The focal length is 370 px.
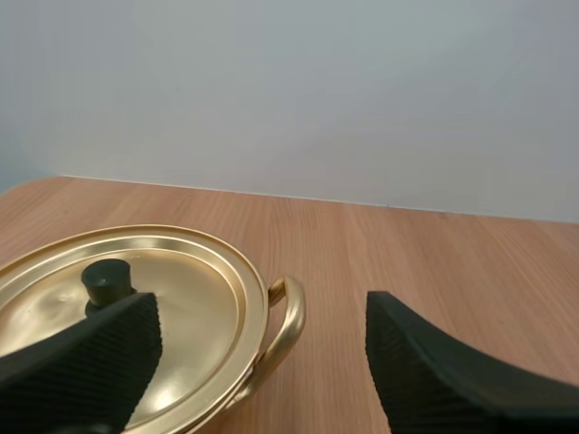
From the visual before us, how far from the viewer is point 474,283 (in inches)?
14.55

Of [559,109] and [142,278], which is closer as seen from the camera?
[142,278]

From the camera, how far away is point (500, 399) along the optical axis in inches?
2.21

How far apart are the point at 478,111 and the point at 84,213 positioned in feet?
1.551

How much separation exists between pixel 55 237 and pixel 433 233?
1.385ft

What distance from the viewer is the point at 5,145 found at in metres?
0.488

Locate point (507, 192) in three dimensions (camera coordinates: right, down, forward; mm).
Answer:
(289, -33, 478)

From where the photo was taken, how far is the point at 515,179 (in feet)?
1.536

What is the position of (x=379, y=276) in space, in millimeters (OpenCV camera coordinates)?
(90, 59, 370)

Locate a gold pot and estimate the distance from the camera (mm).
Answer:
(196, 315), 238 mm

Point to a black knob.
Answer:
(107,279)

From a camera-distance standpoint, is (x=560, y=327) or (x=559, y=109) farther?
(x=559, y=109)

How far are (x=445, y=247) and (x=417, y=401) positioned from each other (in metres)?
0.378

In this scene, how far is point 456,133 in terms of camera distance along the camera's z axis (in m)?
0.440

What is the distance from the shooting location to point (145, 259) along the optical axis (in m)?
0.270

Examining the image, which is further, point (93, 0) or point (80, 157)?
point (80, 157)

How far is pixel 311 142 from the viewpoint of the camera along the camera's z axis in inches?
18.06

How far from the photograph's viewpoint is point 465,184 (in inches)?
18.74

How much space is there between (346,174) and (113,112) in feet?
0.974
